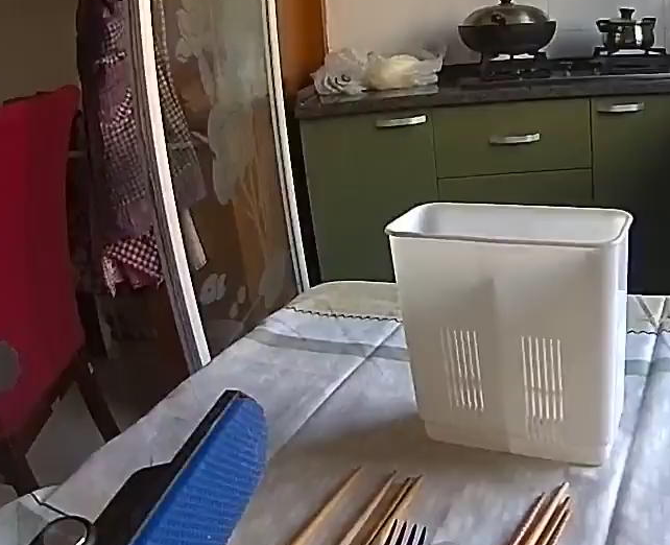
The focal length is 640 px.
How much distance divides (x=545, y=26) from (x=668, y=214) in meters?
0.723

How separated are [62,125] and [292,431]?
3.296 feet

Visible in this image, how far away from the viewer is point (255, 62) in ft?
5.338

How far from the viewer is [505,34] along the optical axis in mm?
1861

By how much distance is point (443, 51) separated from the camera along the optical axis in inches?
88.27

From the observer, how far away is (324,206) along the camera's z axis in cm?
199.9

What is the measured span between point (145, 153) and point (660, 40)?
1.954 metres

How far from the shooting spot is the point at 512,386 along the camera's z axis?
0.386 metres

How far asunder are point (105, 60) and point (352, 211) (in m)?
0.963

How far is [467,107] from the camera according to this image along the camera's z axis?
5.913ft

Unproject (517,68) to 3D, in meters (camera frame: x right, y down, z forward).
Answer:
(0.582, -0.675, 1.983)

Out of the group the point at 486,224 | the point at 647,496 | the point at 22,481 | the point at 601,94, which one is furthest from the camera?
the point at 601,94

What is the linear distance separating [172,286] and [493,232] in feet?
2.710

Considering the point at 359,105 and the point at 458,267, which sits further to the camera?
the point at 359,105

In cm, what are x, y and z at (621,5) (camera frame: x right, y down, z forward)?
(102.4, -99.9, 206.5)

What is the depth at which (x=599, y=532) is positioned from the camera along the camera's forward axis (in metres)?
0.326

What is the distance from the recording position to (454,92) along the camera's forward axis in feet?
6.002

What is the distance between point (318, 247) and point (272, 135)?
426 millimetres

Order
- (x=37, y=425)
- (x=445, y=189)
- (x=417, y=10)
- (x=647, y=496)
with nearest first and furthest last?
1. (x=647, y=496)
2. (x=37, y=425)
3. (x=445, y=189)
4. (x=417, y=10)

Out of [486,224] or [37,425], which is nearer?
[486,224]

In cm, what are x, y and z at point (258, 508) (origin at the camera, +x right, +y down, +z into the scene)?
(-5.8, 15.5, 40.9)

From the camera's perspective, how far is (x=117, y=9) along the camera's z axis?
48.07 inches

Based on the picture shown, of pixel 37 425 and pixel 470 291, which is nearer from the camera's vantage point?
pixel 470 291
